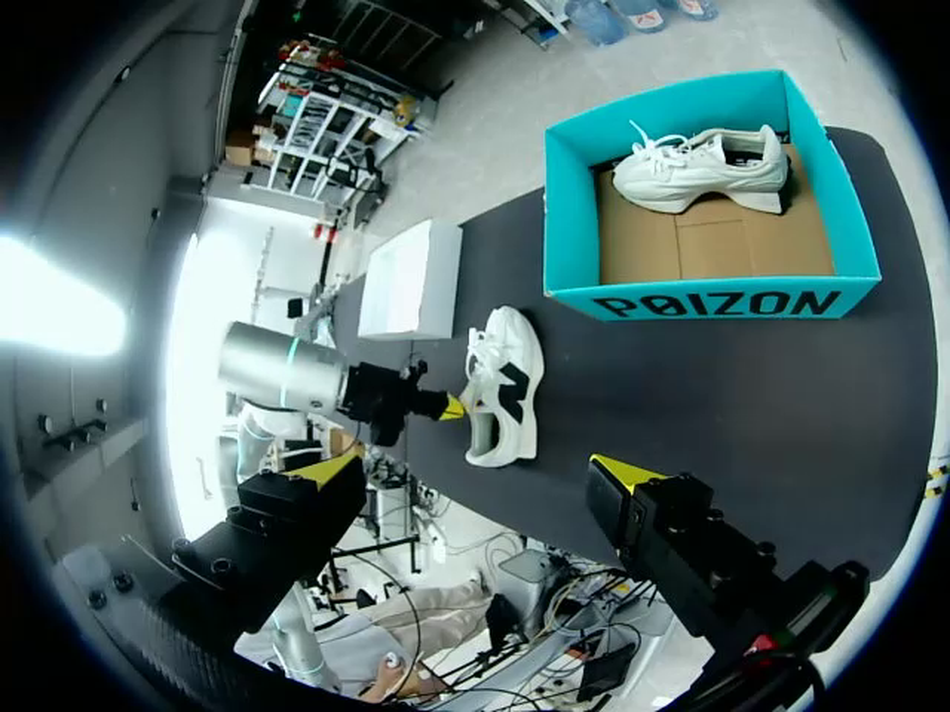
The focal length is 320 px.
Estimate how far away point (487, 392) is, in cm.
50.6
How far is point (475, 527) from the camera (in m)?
1.68
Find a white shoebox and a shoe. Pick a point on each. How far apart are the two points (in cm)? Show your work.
White shoebox: pixel (410, 285), depth ≈ 92.6 cm
Shoe: pixel (502, 362), depth ≈ 53.7 cm
Offset across the image ≈ 32.9 cm
Depth offset = 92.6 - 53.7 = 38.9 cm
Total distance = √(offset across the image² + depth offset²) = √(32.9² + 38.9²) = 50.9 cm
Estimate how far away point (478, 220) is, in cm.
73.5
